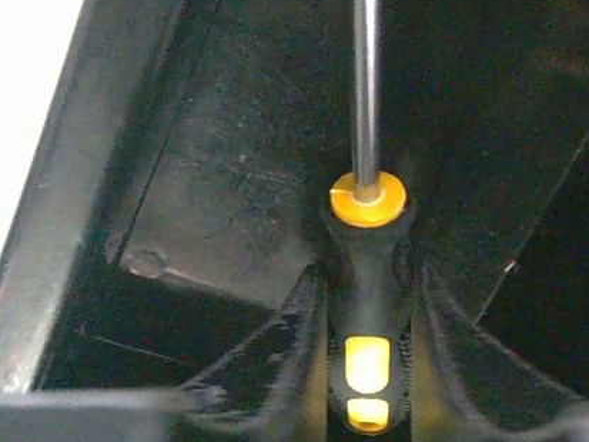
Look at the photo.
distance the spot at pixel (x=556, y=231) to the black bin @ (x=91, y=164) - 11.9 cm
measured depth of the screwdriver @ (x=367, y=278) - 12.8 cm
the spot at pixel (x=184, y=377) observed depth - 17.4 cm
